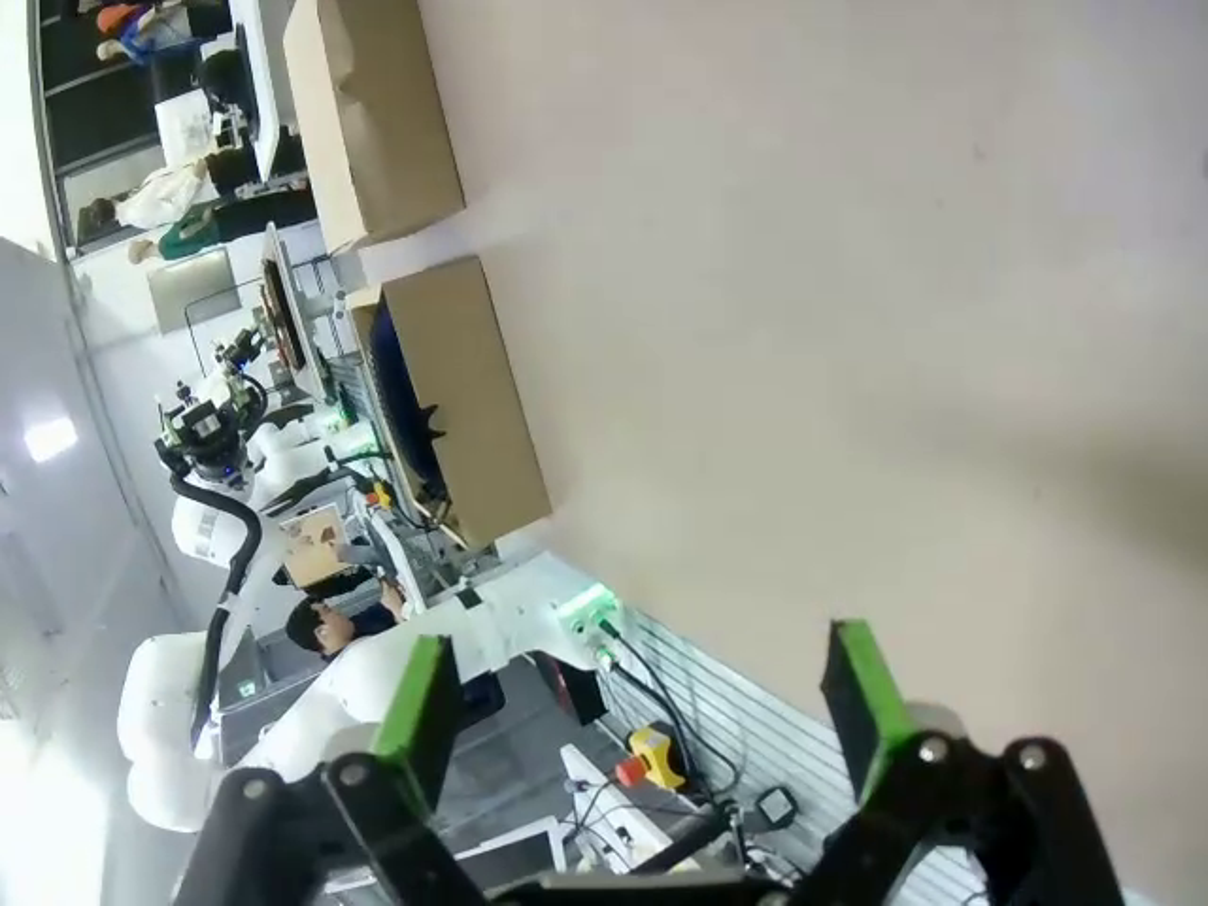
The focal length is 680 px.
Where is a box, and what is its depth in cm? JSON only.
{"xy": [442, 312], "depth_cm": 52.9}
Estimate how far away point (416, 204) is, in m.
0.500
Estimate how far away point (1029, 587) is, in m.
0.220
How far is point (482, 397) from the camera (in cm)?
56.1
